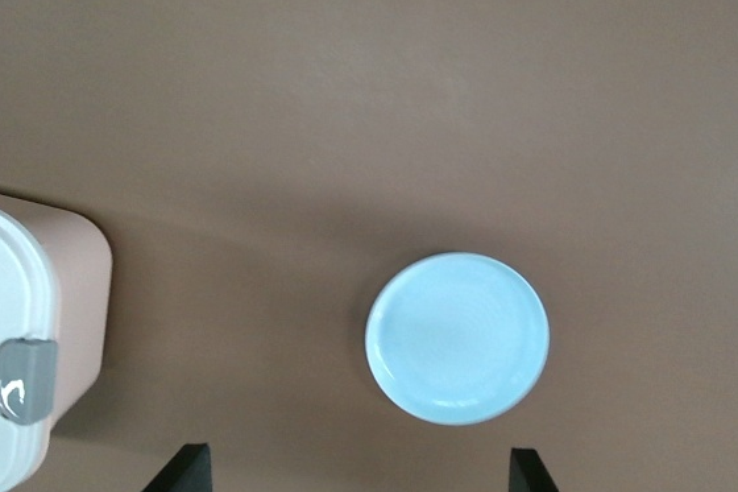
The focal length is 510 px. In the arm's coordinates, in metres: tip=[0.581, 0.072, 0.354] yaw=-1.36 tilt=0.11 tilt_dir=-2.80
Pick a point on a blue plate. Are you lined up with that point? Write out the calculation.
Blue plate: at (457, 338)
Going straight down, the gripper lands at: (378, 253)
Gap right in the image ≈ 0.080 m
Gap up in the image ≈ -0.091 m
Image right, in the arm's axes = (cos(yaw), sin(yaw)) = (cos(-1.36), sin(-1.36)) = (0.209, -0.978)
Image up, in the arm's axes = (-sin(yaw), cos(yaw)) = (0.978, 0.209)
Move = gap right × image right + gap up × image up = 0.080 × (0.209, -0.978) + (-0.091) × (0.978, 0.209) = (-0.072, -0.097) m
New position = tip + move = (0.581, 0.072) + (-0.072, -0.097) = (0.509, -0.025) m
Length of the move = √((-0.072)² + (-0.097)²) = 0.121 m
Lined up (within 0.02 m)? 0.121 ≥ 0.02, so no
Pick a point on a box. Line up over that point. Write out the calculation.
Box: at (0, 326)
Going straight down, the gripper lands at: (378, 253)
Gap right in the image ≈ -0.267 m
Gap up in the image ≈ -0.019 m
Image right, in the arm's axes = (cos(yaw), sin(yaw)) = (cos(-1.36), sin(-1.36)) = (0.209, -0.978)
Image up, in the arm's axes = (-sin(yaw), cos(yaw)) = (0.978, 0.209)
Move = gap right × image right + gap up × image up = -0.267 × (0.209, -0.978) + (-0.019) × (0.978, 0.209) = (-0.074, 0.257) m
New position = tip + move = (0.581, 0.072) + (-0.074, 0.257) = (0.507, 0.329) m
Length of the move = √((-0.074)² + 0.257²) = 0.267 m
Already lined up (within 0.02 m)? 0.267 ≥ 0.02, so no
